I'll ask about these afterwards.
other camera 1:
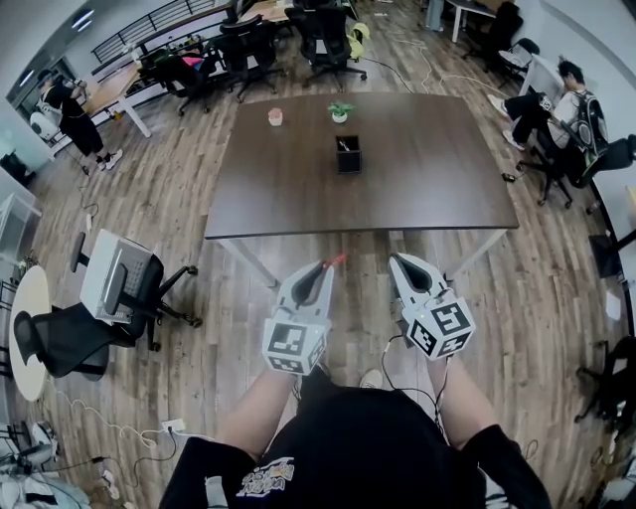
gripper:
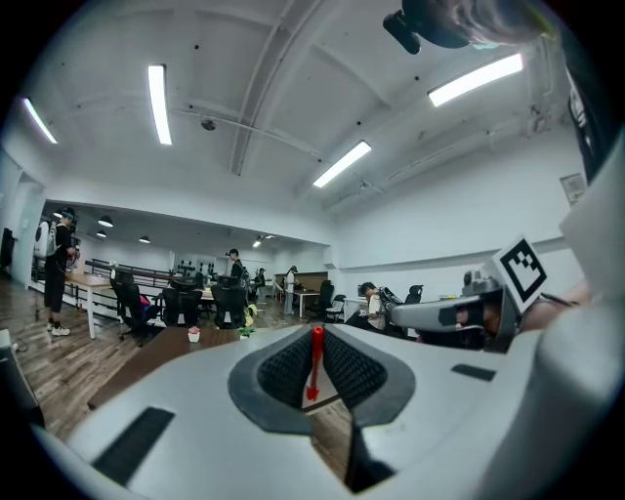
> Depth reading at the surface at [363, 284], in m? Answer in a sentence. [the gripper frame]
The surface at [363, 284] appears at a camera distance of 2.43 m.
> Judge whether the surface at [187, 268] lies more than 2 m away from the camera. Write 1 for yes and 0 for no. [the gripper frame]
1
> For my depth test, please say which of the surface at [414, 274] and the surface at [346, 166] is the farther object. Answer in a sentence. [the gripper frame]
Between the surface at [414, 274] and the surface at [346, 166], the one lying at greater depth is the surface at [414, 274].
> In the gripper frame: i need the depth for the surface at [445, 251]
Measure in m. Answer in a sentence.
Measured from the camera, the surface at [445, 251] is 1.96 m away.
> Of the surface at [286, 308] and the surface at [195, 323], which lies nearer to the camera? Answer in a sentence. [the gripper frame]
From the camera's viewpoint, the closer of the surface at [286, 308] and the surface at [195, 323] is the surface at [195, 323].
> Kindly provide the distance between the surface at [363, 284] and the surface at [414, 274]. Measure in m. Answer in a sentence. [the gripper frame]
In the real scene, the surface at [363, 284] and the surface at [414, 274] are separated by 1.05 m, point to point.
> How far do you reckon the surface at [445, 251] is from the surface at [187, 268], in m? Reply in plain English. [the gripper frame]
Straight-line distance, the surface at [445, 251] to the surface at [187, 268]: 6.80 m.
